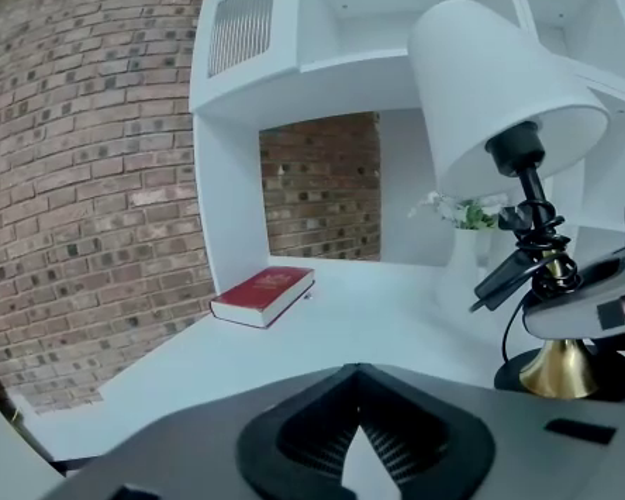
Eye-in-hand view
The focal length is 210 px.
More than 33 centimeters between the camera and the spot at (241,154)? yep
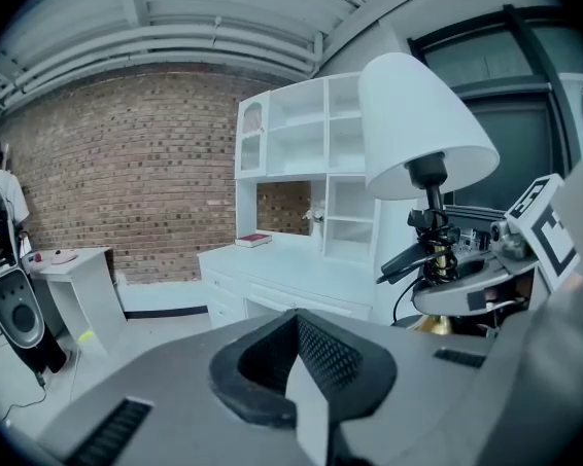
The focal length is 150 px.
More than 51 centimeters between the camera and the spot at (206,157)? yep
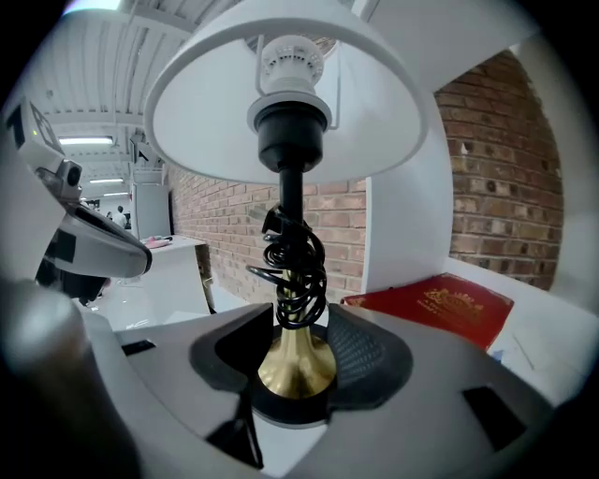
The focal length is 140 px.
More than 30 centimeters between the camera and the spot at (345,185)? yep
